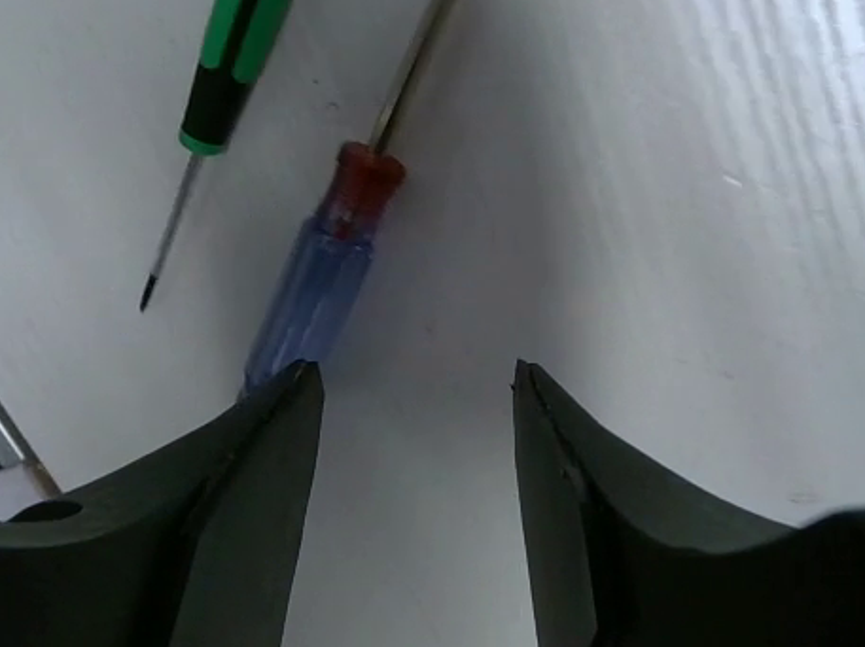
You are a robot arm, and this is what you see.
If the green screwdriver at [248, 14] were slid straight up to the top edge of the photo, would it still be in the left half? Yes
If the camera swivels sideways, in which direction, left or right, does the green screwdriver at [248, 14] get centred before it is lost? Left
